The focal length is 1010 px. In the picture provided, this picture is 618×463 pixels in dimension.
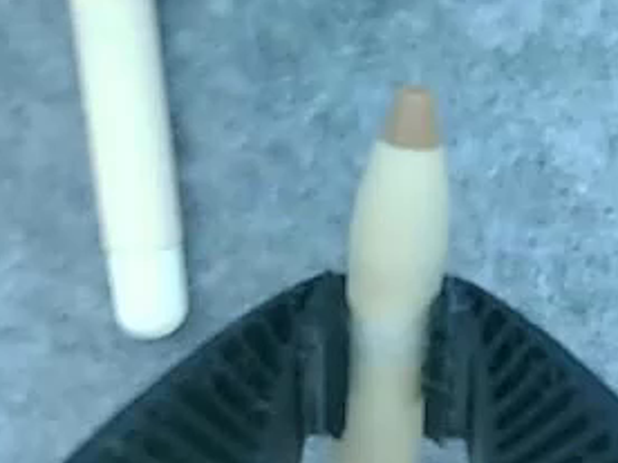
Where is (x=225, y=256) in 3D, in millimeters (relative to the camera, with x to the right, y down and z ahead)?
(-14, 4, 178)

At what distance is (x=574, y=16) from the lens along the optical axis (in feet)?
0.477

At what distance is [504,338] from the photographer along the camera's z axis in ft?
0.391

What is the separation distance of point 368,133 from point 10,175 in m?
0.065

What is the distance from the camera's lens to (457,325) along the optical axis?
12.4 cm

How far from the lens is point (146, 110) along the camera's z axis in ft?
0.535

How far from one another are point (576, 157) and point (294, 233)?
1.93 inches

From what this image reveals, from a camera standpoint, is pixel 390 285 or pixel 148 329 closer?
pixel 390 285

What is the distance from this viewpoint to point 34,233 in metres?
0.187

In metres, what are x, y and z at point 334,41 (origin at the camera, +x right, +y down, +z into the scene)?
(0.004, -0.030, 0.158)

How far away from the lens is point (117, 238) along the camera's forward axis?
17.2cm

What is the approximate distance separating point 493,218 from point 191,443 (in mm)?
75

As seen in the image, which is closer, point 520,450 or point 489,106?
point 520,450

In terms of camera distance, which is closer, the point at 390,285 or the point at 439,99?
the point at 390,285

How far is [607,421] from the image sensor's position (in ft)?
0.334

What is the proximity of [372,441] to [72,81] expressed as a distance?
0.081m

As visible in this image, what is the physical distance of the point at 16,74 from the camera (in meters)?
0.176

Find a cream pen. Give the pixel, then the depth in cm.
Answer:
(395, 253), 12.2 cm
